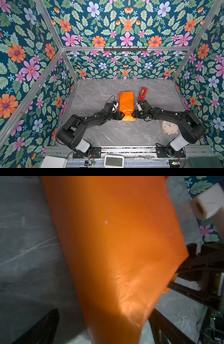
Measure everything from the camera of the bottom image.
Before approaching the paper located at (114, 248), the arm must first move 0.6 centimetres right and 6.9 centimetres up.
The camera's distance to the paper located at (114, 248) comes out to 5.6 centimetres.
